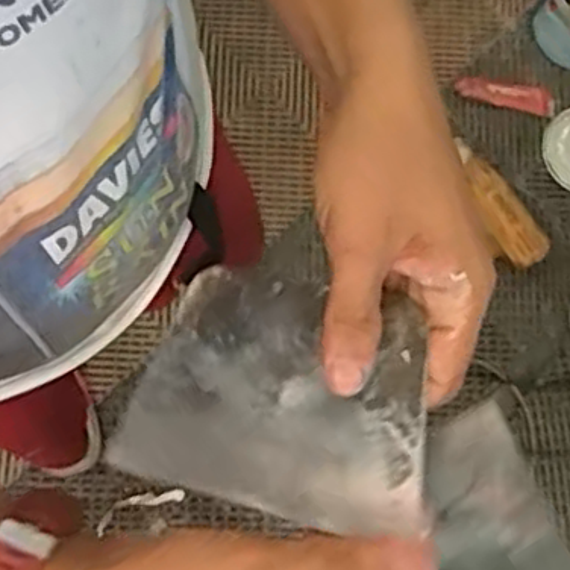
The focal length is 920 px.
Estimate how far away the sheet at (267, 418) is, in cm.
40.2
